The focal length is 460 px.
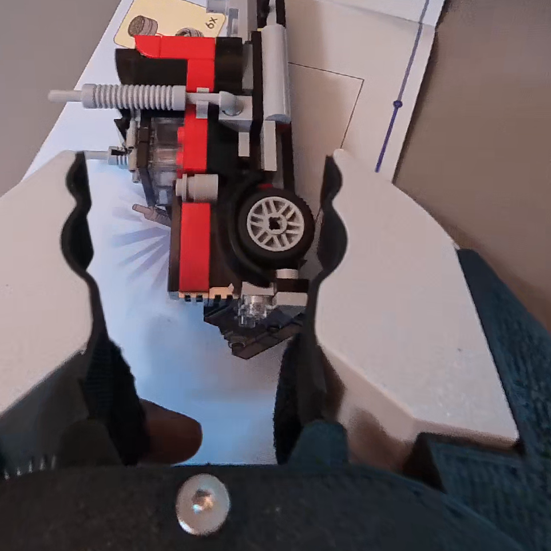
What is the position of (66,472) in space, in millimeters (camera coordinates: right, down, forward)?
(-24, 21, 54)

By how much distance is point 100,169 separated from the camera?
0.521ft

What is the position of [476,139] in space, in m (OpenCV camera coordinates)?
(0.071, -0.052, 0.174)

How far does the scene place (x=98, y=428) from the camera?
61 millimetres

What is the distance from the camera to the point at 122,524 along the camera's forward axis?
5.2cm

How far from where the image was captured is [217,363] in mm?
150

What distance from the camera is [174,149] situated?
0.126m

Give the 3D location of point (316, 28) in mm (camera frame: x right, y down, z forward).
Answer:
(16, -102, 177)

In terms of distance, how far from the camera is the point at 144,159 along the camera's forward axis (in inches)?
4.79

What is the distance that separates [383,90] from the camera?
0.173 metres

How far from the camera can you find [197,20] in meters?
0.172

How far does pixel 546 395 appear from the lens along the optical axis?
75 mm
